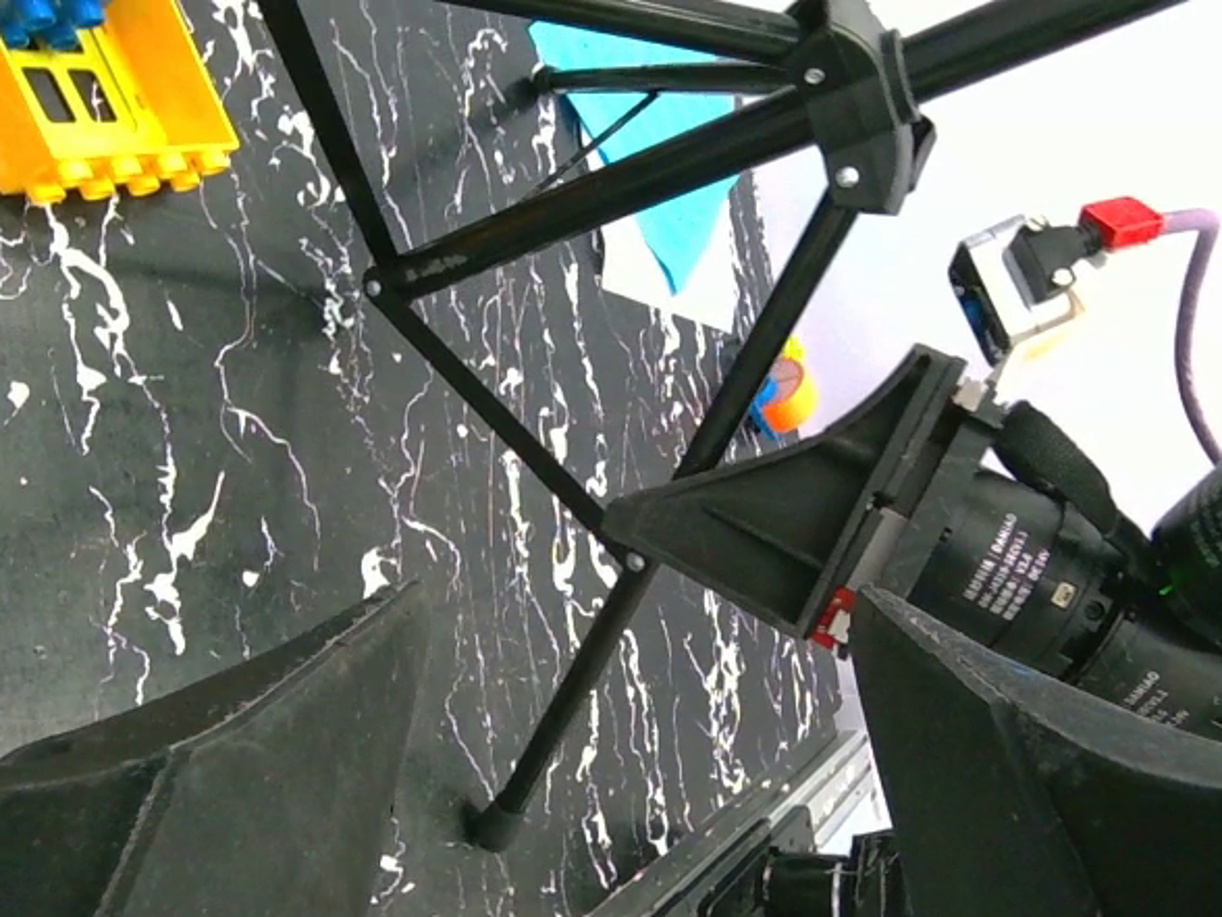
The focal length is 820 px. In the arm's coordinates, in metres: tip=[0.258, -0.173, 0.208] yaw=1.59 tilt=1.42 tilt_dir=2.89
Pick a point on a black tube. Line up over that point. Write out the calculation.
Black tube: pixel (732, 30)
Spot straight below the gripper: (82, 687)
Error right in the picture ≈ 0.021 m
Error up in the picture ≈ 0.167 m
Picture right, in the arm's axes = (cos(yaw), sin(yaw)) = (cos(1.59), sin(1.59)) = (-0.019, 1.000)
Picture up, in the arm's axes = (-sin(yaw), cos(yaw)) = (-1.000, -0.019)
Move = error right × picture right + error up × picture up = 0.021 × (-0.019, 1.000) + 0.167 × (-1.000, -0.019) = (-0.167, 0.018) m
New position = tip + move = (0.258, -0.173) + (-0.167, 0.018) = (0.091, -0.155) m
Distance to move = √((-0.167)² + 0.018²) = 0.168 m
Already lined up (within 0.02 m)? 0.168 ≥ 0.02, so no
